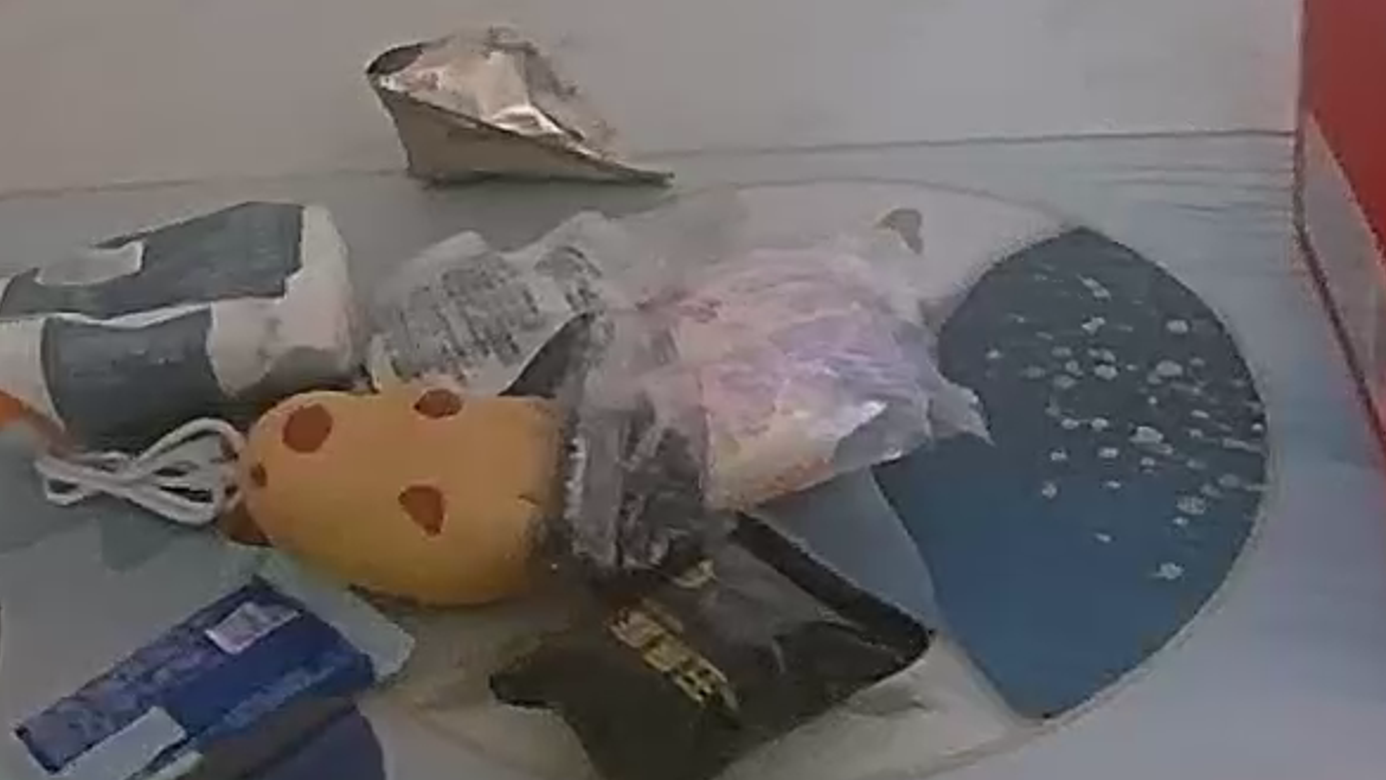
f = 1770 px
Which way should the camera pan to push the plush toy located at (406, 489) further from the centre of the view, left or right?
right

If the plush toy were slid straight up to the top edge of the photo, would it still be in the right half?
no

